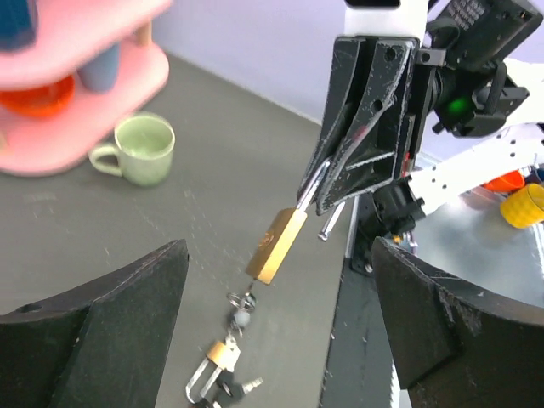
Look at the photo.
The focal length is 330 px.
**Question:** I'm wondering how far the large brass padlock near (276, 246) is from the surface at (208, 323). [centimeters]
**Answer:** about 34.3cm

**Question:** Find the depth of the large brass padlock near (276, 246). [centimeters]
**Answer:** about 20.2cm

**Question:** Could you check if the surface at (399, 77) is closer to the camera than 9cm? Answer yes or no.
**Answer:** no

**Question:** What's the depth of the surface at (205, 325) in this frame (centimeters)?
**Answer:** about 48.9cm

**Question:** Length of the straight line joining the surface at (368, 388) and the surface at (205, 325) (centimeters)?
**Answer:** about 27.3cm

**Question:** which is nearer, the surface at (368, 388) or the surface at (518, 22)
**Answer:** the surface at (518, 22)

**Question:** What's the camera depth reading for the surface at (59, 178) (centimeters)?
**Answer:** about 52.9cm

